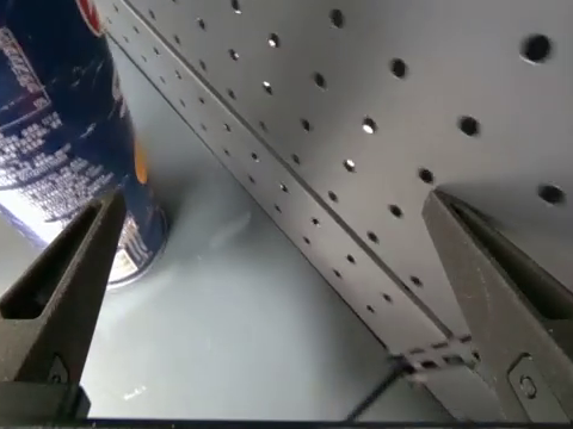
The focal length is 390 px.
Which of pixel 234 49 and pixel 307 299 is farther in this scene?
pixel 307 299

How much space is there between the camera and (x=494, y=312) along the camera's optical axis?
0.299 feet

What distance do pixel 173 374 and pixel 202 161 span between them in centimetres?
14.1

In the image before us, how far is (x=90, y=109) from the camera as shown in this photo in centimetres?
12.9

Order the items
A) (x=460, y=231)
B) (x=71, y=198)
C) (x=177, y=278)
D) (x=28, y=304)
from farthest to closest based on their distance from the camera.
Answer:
(x=177, y=278) > (x=71, y=198) > (x=460, y=231) > (x=28, y=304)

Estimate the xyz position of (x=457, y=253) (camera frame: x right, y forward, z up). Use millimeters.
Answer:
(44, 107, -10)

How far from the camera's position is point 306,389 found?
223mm

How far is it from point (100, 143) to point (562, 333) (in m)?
0.145

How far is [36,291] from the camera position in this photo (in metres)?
0.080

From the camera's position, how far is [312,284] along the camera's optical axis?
24.7cm

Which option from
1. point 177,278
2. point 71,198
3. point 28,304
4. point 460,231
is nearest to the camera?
point 28,304

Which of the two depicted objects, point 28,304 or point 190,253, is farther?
point 190,253

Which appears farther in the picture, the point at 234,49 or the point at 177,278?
the point at 177,278

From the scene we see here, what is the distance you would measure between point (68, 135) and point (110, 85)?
24 millimetres

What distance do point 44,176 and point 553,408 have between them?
0.155m

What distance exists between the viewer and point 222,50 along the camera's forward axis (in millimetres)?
191

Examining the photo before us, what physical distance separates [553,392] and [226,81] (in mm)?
184

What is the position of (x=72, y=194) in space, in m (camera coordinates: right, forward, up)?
(-0.085, 0.148, 0.008)

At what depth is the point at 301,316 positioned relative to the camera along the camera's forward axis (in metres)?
0.238

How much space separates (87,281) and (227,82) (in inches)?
5.65

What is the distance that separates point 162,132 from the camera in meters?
0.279

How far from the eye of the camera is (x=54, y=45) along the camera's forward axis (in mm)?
105

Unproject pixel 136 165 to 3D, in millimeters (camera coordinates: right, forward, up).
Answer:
(-68, 173, 23)
